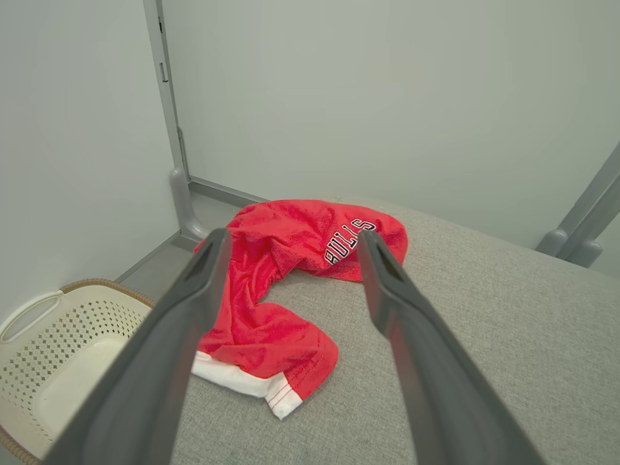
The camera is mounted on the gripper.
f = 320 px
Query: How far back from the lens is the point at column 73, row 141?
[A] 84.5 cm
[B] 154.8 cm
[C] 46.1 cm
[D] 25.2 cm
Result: [C] 46.1 cm
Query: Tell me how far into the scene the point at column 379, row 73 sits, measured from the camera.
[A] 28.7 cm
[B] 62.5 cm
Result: [B] 62.5 cm
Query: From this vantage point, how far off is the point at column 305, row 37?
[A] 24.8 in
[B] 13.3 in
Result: [A] 24.8 in
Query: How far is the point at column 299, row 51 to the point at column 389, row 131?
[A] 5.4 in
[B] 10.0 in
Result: [B] 10.0 in
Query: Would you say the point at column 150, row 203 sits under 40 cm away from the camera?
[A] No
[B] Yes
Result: [A] No
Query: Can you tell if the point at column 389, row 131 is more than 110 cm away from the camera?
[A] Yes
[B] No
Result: [B] No
